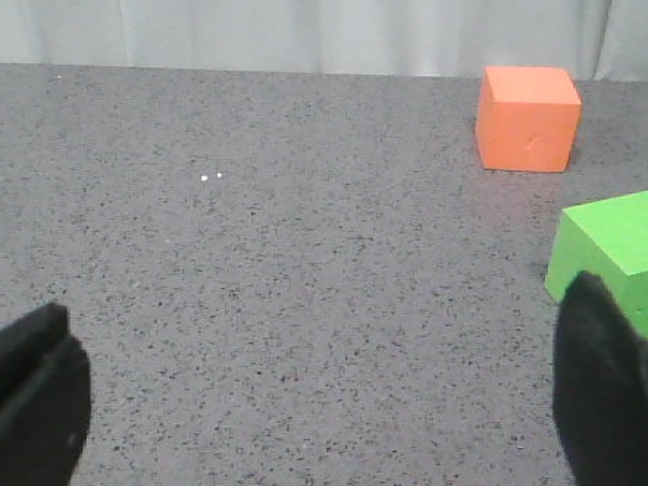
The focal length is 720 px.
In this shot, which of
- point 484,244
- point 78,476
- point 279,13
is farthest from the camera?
point 279,13

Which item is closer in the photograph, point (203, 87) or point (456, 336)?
point (456, 336)

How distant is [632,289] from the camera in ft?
1.24

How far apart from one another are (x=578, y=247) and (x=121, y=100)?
1.380 ft

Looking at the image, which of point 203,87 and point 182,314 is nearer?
point 182,314

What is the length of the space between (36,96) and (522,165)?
0.43 metres

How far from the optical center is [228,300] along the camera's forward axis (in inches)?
17.51

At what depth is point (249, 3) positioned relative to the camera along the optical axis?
652 millimetres

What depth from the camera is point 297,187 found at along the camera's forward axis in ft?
1.77

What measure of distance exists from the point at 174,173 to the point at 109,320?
155 mm

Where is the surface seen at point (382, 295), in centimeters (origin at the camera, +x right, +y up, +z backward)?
(3.6, -3.3, -44.7)

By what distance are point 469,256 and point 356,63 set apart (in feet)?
0.93

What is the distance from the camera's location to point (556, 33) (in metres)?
0.65

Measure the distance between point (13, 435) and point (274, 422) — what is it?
0.992 ft

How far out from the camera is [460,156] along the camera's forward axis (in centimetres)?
57.2

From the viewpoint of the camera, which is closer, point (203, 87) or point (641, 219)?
point (641, 219)

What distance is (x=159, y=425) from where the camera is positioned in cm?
37.4

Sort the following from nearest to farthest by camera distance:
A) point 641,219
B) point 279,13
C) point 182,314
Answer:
1. point 641,219
2. point 182,314
3. point 279,13

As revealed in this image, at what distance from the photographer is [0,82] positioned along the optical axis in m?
0.67

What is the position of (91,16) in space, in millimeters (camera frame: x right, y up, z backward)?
(-216, 211, -668)

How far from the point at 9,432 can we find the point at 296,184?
0.47 m

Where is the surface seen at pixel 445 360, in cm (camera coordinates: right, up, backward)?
(6.8, -6.6, -40.7)

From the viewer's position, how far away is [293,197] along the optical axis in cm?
52.8
